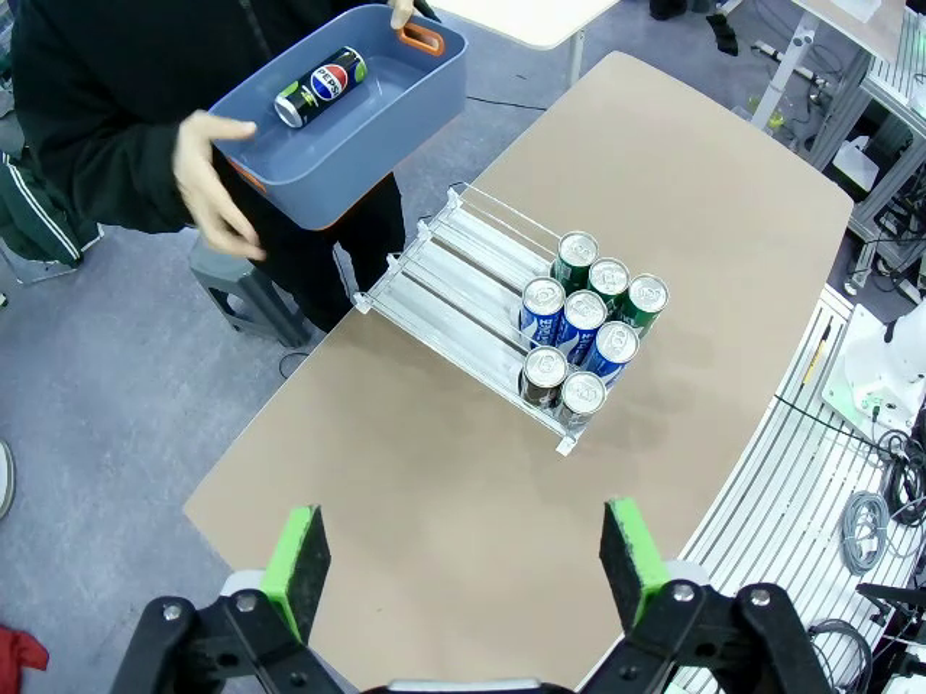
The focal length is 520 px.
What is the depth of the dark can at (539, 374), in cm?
61.1
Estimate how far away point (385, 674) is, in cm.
59.9
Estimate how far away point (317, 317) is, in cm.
121.6
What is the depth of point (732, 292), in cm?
75.4
